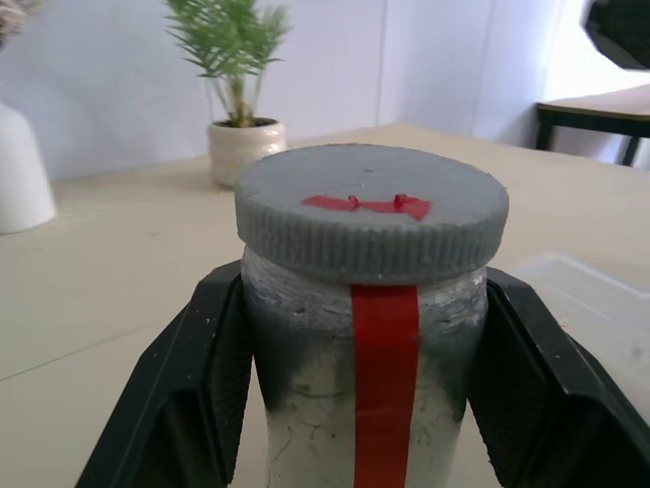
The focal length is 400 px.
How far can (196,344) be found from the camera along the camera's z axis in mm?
64

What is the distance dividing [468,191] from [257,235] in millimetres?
37

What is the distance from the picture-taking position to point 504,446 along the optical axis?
0.229 feet

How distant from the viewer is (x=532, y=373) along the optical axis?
0.202 ft

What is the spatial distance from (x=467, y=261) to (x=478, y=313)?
0.51 inches

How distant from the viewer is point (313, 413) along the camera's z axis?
2.75 inches

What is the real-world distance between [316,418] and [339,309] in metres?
0.023

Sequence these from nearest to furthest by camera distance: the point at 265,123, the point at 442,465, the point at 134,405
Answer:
the point at 134,405
the point at 442,465
the point at 265,123

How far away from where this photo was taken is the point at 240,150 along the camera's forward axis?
1.473 ft

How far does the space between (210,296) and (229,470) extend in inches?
1.23

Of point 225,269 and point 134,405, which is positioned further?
point 225,269

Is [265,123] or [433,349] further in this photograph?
[265,123]

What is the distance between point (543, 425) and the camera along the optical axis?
6.0cm

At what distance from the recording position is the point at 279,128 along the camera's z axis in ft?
1.534

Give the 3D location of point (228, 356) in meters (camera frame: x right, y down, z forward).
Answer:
(-0.017, 0.019, 0.069)

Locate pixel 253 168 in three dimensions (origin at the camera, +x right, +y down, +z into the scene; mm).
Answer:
(-14, -15, 78)

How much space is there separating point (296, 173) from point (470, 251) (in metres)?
0.034

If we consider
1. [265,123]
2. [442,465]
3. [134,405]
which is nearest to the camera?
[134,405]

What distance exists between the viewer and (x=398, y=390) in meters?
0.065

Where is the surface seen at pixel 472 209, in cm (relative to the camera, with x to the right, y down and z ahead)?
(2.3, -0.5, 6.2)

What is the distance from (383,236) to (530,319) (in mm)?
32

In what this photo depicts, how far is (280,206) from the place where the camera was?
61 mm
